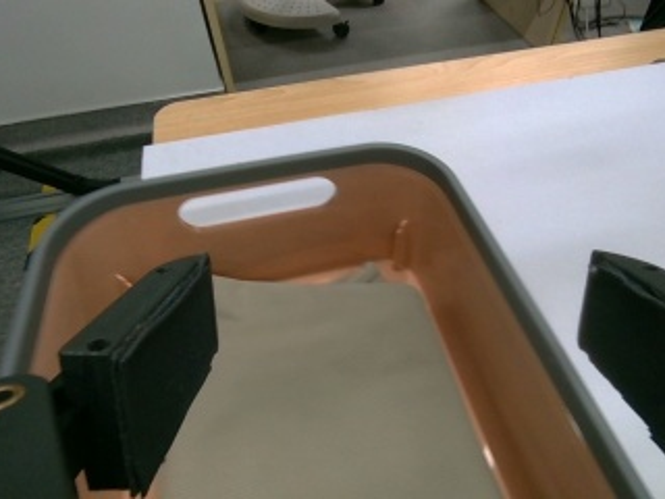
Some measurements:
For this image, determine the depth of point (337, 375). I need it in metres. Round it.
Point (337, 375) sits about 0.21 m away.
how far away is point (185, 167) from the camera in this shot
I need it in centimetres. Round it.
That's 36 cm.
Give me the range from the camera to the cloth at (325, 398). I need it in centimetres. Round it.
Roughly 20 cm.
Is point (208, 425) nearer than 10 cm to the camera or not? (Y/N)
N
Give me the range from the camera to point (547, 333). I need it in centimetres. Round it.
Depth: 16 cm.
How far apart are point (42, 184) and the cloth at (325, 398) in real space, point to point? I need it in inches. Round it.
The distance is about 49 in.
